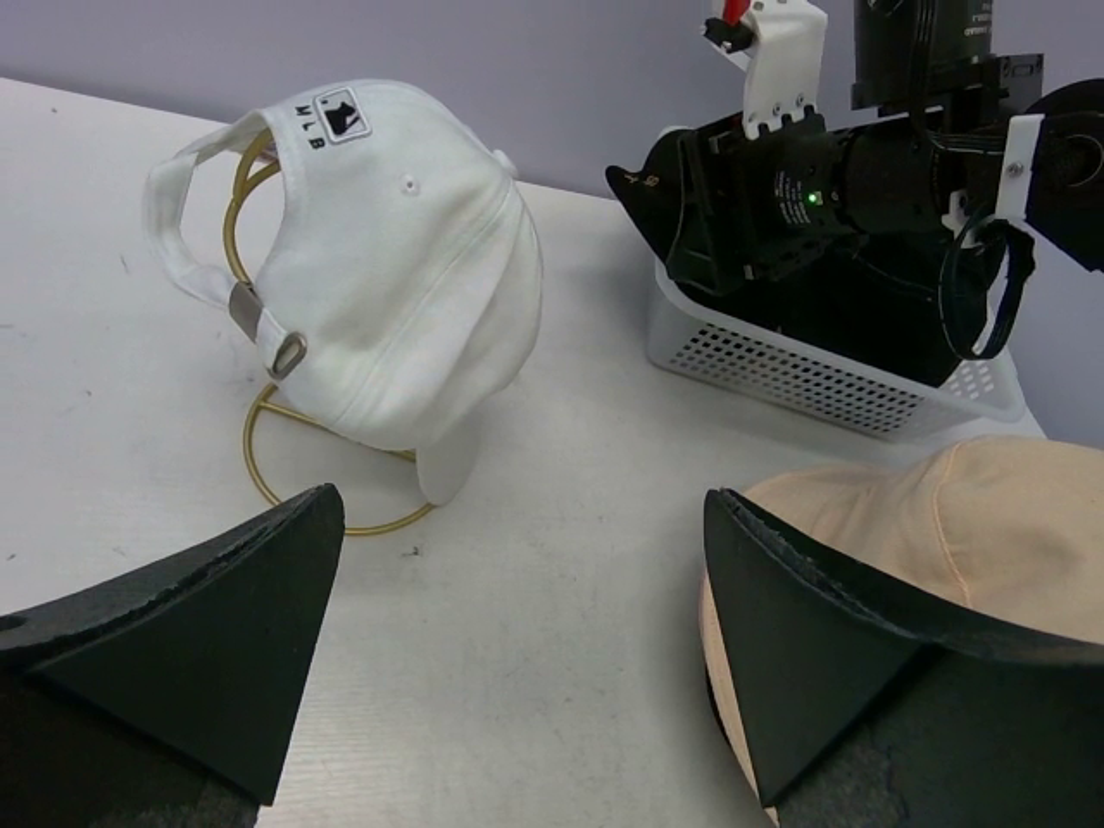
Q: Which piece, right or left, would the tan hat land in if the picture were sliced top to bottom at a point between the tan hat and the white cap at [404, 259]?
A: Right
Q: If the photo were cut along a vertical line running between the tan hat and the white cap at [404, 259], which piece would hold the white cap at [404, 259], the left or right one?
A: Left
